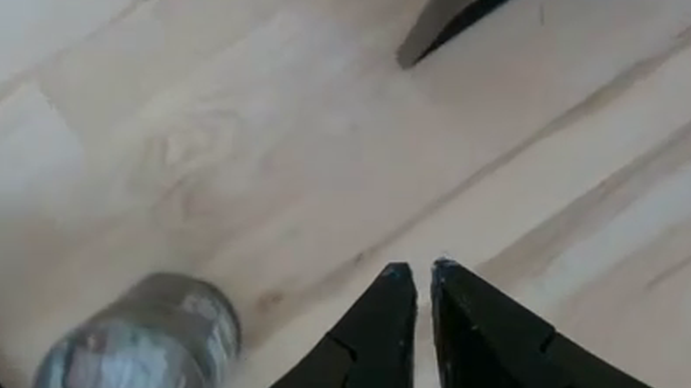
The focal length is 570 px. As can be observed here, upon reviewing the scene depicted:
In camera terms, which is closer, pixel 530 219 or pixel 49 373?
pixel 49 373

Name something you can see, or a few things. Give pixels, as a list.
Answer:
- clear cup (142, 348)

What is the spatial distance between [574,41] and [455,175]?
107mm

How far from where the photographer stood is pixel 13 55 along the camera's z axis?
0.324m

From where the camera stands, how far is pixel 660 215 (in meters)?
0.338

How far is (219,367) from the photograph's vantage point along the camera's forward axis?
10.93 inches

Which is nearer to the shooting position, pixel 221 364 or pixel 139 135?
pixel 221 364

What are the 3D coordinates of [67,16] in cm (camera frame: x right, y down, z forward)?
(-15.7, -10.1, 32.3)

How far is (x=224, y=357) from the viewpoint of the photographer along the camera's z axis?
0.288 meters

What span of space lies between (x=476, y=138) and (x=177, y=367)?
0.666 ft

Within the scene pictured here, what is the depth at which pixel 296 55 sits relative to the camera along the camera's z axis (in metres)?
0.327

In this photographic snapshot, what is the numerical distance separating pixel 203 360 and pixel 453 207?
16.4 centimetres

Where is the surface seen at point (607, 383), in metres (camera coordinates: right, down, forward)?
(0.029, 0.021, 0.061)

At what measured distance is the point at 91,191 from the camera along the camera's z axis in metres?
0.332

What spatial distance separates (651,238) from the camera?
339 mm

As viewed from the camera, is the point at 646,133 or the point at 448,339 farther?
the point at 646,133

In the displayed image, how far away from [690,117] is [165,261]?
326 mm

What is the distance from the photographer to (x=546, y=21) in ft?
1.073
